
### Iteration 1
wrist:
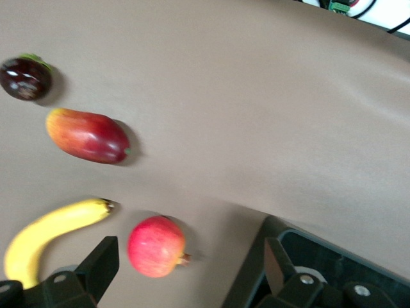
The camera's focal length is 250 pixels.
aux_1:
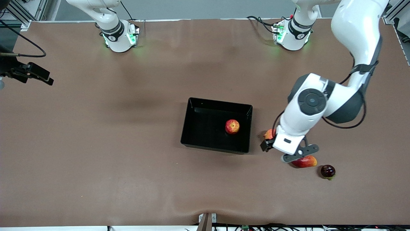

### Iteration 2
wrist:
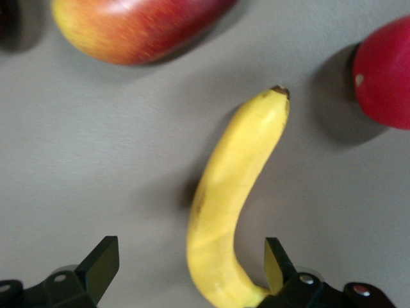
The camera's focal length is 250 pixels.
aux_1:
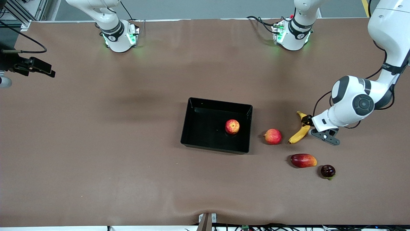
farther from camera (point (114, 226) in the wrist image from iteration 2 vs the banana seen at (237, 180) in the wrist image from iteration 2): Point (114, 226) in the wrist image from iteration 2.
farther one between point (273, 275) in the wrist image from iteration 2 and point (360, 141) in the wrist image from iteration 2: Point (360, 141) in the wrist image from iteration 2.
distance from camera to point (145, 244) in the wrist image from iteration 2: 22 cm.
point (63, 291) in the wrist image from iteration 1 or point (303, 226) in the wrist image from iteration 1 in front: Point (63, 291) in the wrist image from iteration 1.
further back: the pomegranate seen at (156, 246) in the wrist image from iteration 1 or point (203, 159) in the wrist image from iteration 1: Point (203, 159) in the wrist image from iteration 1.
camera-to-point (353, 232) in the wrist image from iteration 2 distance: 22 cm.
